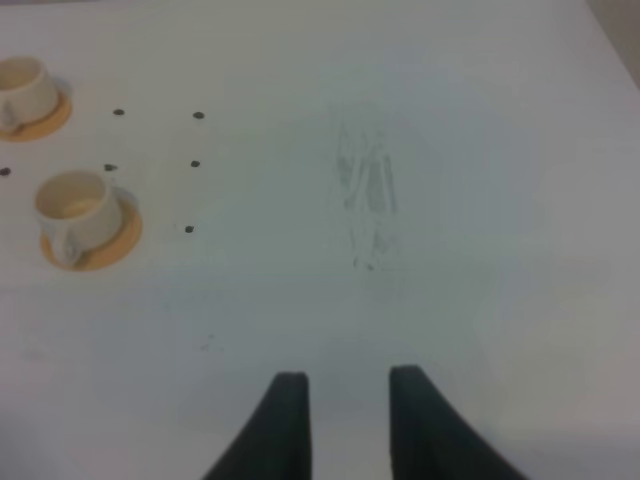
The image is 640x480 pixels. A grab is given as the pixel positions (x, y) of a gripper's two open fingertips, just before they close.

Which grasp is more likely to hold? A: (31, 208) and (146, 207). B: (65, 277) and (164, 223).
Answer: A

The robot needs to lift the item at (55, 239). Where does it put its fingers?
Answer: [[32, 246], [135, 204]]

